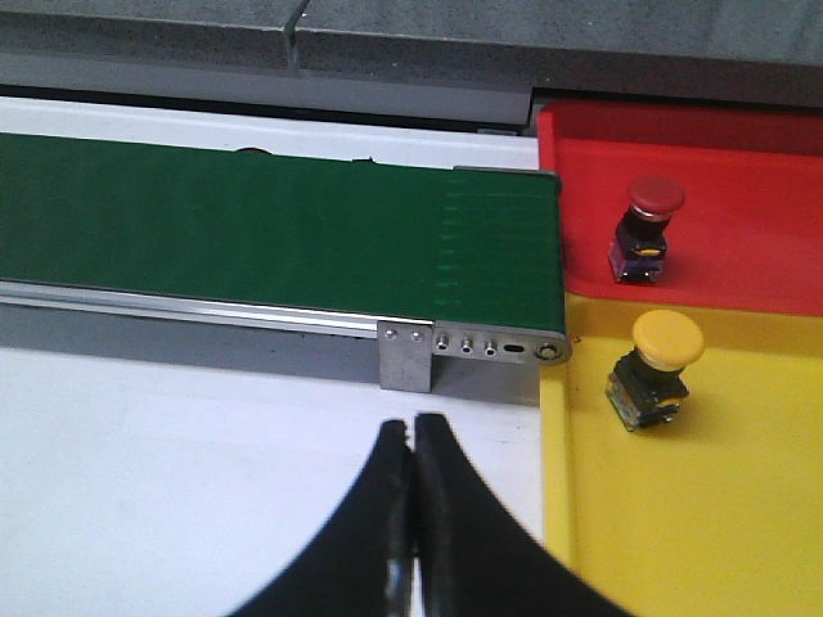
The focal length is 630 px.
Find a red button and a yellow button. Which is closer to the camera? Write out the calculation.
Red button: at (656, 193), depth ≈ 43.2 cm
Yellow button: at (666, 337), depth ≈ 34.9 cm
Compare the depths: 34.9 < 43.2
Closer: yellow button
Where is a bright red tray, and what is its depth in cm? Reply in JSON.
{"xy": [743, 237], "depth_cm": 51.5}
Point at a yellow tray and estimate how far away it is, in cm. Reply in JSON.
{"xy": [689, 517], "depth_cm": 35.8}
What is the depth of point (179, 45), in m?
0.587
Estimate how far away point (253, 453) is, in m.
0.388
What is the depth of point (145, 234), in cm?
41.8
